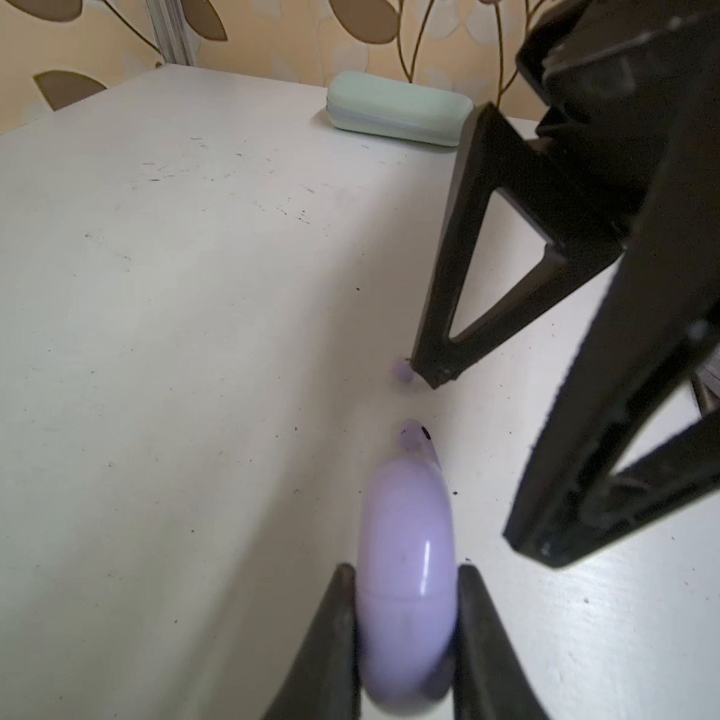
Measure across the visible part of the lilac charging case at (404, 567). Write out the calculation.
Actual size ≈ 2.0 cm
Edges: (357, 567), (456, 567)
Size in pixels = 456 - 357 = 99 px
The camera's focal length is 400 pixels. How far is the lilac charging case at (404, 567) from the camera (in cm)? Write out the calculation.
Distance = focal length · actual size / size in pixels = 400 · 2.0 / 99 = 8.1 cm
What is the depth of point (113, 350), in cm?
26.0
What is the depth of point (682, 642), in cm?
17.4
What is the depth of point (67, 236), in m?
0.336
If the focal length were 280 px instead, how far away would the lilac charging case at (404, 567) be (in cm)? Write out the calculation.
Distance = focal length · actual size / size in pixels = 280 · 2.0 / 99 = 5.7 cm
